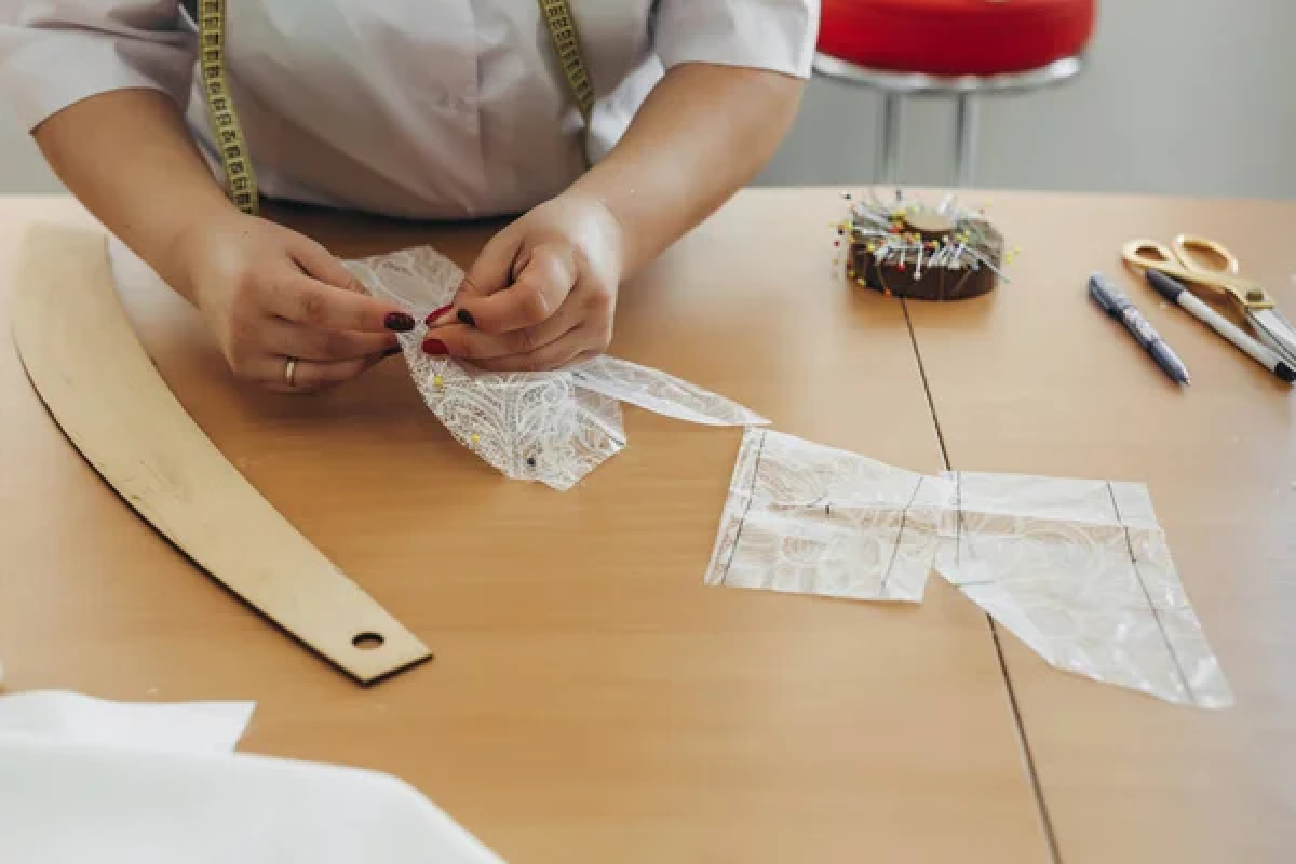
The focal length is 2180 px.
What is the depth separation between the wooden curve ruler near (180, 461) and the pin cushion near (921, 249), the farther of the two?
22 cm
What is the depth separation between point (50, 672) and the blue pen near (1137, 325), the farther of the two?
30 cm
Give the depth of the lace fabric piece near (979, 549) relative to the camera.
119 cm
